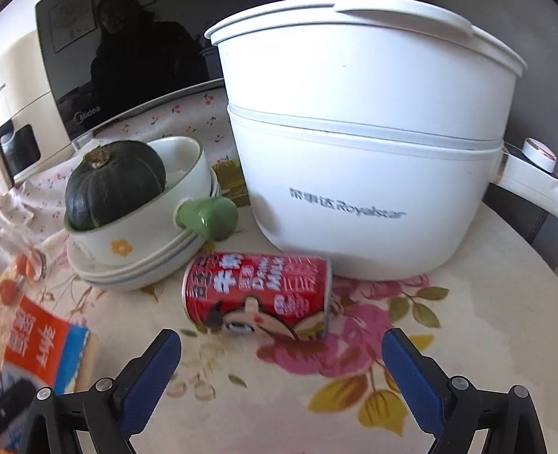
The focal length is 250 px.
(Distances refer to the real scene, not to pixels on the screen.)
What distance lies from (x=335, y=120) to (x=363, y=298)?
12.4cm

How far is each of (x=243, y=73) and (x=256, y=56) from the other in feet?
0.06

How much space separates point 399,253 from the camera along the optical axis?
147 millimetres

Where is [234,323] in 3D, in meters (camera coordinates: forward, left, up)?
(0.132, 0.026, -0.054)

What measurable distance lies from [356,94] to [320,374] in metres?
0.15

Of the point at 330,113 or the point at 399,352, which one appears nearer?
the point at 399,352

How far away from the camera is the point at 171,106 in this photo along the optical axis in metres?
0.29

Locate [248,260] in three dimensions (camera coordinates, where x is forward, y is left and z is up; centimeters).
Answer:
(14.5, 1.8, -1.9)

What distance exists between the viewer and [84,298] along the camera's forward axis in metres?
0.20

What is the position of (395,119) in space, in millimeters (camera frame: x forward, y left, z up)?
(94, -50, 48)

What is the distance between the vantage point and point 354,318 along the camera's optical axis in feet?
0.52

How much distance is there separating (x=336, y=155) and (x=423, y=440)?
167mm

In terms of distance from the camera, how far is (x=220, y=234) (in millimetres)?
160

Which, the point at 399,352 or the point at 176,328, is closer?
the point at 399,352

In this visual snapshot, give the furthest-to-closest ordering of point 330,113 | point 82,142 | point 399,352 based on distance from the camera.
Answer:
point 82,142 > point 330,113 > point 399,352

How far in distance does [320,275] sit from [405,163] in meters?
0.07

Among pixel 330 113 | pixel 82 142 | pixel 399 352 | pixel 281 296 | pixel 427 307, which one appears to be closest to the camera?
pixel 399 352

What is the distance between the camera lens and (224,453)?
0.317 ft

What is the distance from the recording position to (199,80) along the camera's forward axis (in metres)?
0.26

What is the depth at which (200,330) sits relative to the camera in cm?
16.3

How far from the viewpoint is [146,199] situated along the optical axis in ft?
0.60

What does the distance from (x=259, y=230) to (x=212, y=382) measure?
0.467 feet

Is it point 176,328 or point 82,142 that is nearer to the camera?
point 176,328
